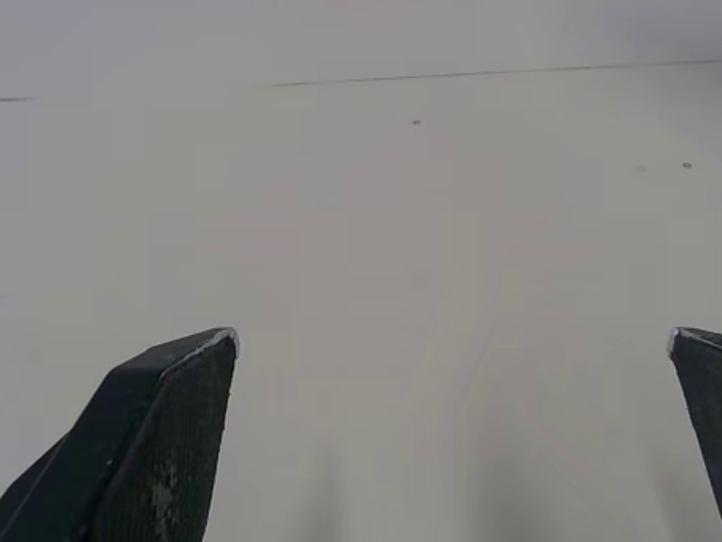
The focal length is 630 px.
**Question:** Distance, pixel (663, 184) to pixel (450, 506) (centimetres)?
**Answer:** 15.6 cm

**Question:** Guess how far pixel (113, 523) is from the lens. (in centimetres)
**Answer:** 6.1 cm

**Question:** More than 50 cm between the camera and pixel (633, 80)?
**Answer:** no

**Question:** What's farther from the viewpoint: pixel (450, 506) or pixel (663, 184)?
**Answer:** pixel (663, 184)

